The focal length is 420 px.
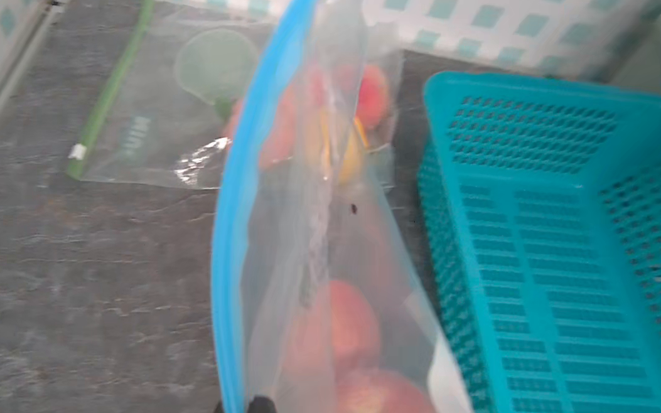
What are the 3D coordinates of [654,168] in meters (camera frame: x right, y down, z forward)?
(0.309, -0.036, 0.490)

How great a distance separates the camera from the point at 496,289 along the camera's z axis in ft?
1.473

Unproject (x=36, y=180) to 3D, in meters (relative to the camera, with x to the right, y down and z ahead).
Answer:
(-0.288, -0.023, 0.363)

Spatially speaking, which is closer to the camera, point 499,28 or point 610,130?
point 610,130

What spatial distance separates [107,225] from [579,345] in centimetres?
44.7

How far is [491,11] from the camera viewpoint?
0.597 m

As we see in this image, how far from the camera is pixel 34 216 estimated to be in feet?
1.141

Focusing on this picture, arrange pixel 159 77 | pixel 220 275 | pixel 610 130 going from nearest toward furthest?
1. pixel 220 275
2. pixel 159 77
3. pixel 610 130

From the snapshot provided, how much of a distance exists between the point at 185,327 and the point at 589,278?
399mm

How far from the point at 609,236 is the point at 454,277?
233mm

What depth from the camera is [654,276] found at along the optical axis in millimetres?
477

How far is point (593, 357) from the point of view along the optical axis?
44.5 cm

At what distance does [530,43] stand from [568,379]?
41.7 centimetres

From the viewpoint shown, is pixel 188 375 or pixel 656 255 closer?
pixel 188 375

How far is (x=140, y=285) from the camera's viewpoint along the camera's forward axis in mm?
349

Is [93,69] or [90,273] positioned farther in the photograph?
[93,69]

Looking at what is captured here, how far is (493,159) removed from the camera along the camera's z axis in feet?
1.633

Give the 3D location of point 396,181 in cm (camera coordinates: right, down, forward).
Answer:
(6.5, -2.6, 47.7)

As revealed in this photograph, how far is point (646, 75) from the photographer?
0.564 meters

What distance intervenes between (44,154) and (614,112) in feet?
1.854

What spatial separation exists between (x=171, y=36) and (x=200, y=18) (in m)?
0.046

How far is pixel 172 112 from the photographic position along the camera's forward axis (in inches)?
17.23

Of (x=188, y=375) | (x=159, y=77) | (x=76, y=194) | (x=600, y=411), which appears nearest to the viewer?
(x=188, y=375)
